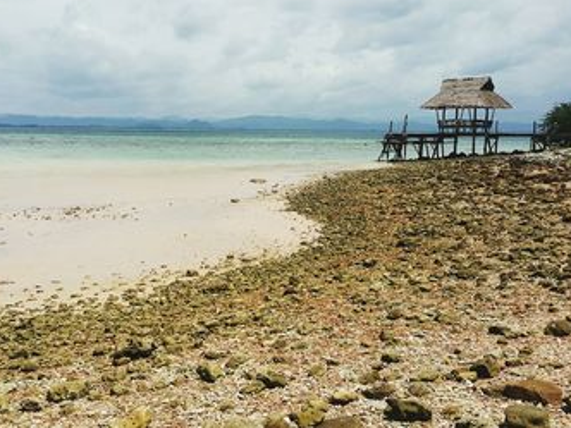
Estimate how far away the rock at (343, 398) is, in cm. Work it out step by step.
Edge pixels: (328, 398), (358, 398)
Physical size: about 31.6 cm
Size in the image = 358 - 328 = 30 px
Focal length: about 660 px
Distance from the camera = focal length * physical size / size in the image = 660 * 31.6 / 30 = 695.2 cm
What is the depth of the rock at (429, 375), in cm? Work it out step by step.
Edge pixels: (415, 374), (441, 374)
Physical size: about 29.5 cm
Size in the image = 441 - 415 = 26 px
Distance from the camera = focal length * physical size / size in the image = 660 * 29.5 / 26 = 748.8 cm
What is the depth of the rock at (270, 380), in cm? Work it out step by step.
Edge pixels: (256, 377), (288, 381)
Physical size: about 37.5 cm
Size in the image = sqrt((288 - 256)^2 + (381 - 377)^2) = 32 px
Distance from the camera = focal length * physical size / size in the image = 660 * 37.5 / 32 = 773.4 cm
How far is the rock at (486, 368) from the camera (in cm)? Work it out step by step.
Edge pixels: (476, 376), (498, 359)
Physical size: about 30.4 cm
Size in the image = sqrt((498 - 476)^2 + (376 - 359)^2) = 28 px
Distance from the camera = focal length * physical size / size in the image = 660 * 30.4 / 28 = 716.6 cm
